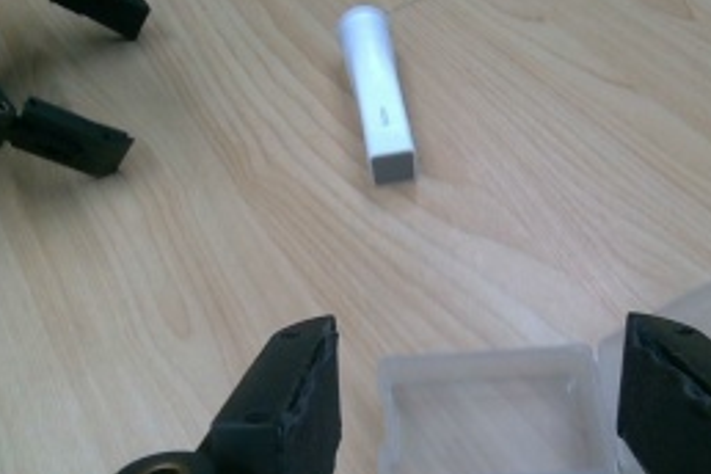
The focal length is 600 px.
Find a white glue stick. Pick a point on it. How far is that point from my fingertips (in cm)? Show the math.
Where the fingertips would meet: pixel (479, 351), depth ≈ 11.2 cm
White glue stick: pixel (365, 42), depth ≈ 26.9 cm
Forward = object depth - fingertip depth = 26.9 - 11.2 = 15.7 cm
Right of the fingertips ≈ -3.9 cm
Down from the fingertips ≈ -13.0 cm
Distance = √(forward² + right² + down²) = √(15.7² + (-3.9)² + (-13.0)²) = 20.8 cm
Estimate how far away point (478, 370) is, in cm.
21.5
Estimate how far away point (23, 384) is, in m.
0.216
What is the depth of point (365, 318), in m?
0.227
